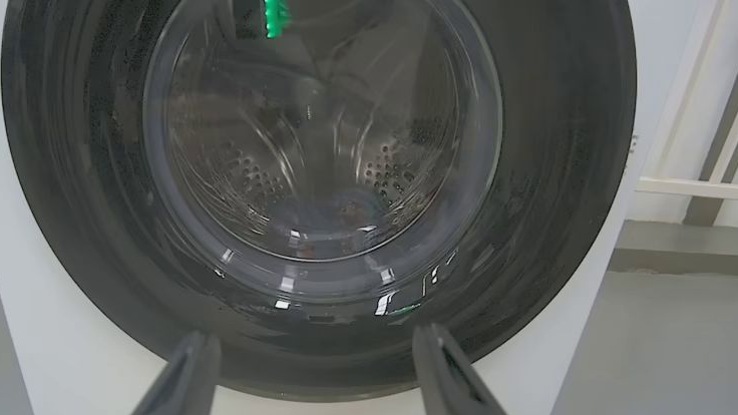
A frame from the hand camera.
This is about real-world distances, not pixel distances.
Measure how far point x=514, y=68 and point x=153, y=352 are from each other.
Approx. 38.9 centimetres.
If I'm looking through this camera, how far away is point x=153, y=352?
Approx. 42.3 centimetres.
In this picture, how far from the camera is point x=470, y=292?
Approx. 44.2 centimetres.
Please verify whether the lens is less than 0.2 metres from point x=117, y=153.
Nope.
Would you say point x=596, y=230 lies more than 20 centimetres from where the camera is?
Yep.
